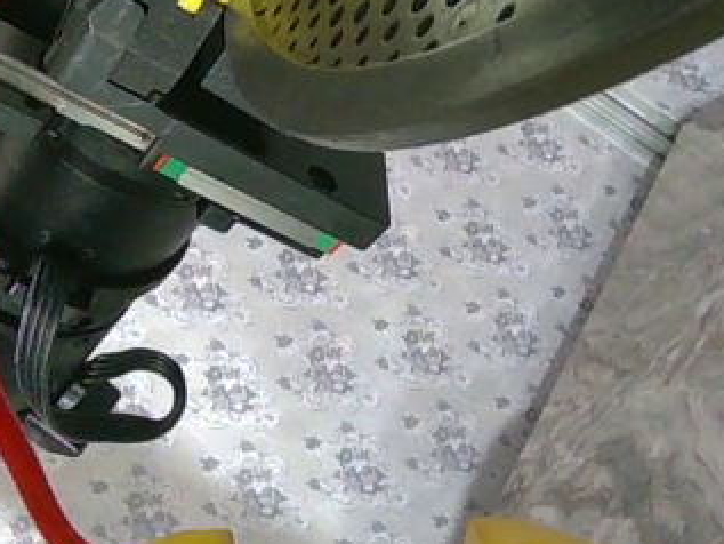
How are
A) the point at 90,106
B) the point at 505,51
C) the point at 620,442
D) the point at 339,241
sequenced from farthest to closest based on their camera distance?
1. the point at 620,442
2. the point at 339,241
3. the point at 90,106
4. the point at 505,51

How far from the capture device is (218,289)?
2.460 ft

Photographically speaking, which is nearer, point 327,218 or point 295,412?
point 327,218

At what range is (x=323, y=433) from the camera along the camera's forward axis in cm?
75.7

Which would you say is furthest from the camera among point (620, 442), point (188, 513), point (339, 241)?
point (188, 513)

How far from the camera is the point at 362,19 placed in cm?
9.8

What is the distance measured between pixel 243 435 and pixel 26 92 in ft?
1.996

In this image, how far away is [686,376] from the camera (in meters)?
0.580

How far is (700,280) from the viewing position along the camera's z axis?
0.629 metres

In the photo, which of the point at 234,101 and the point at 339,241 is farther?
the point at 339,241

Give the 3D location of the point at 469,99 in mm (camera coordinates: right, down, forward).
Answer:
(9, -14, 71)

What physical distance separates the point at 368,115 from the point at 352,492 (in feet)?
2.300

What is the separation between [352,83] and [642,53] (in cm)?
3.8

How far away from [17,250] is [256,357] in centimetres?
57.5

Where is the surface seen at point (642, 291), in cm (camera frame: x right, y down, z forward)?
(21.8, 1.4, 69.9)

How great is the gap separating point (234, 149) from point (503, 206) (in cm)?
69.0

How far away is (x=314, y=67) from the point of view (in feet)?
0.332

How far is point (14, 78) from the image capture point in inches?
5.99

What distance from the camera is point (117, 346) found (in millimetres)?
722

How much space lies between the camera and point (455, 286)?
807mm

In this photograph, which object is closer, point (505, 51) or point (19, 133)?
point (505, 51)

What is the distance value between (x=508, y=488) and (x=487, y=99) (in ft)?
2.241

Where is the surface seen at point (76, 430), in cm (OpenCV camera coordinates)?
(-7.2, 4.0, 22.6)
